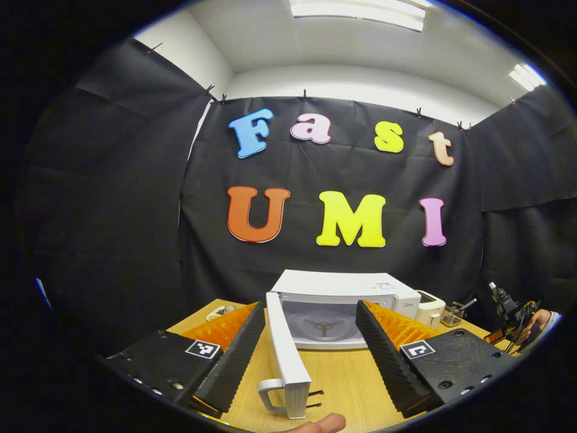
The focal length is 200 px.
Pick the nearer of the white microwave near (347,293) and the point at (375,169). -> the white microwave near (347,293)
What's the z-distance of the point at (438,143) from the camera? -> 33.2 inches
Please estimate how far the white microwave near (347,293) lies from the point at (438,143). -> 45.6 inches
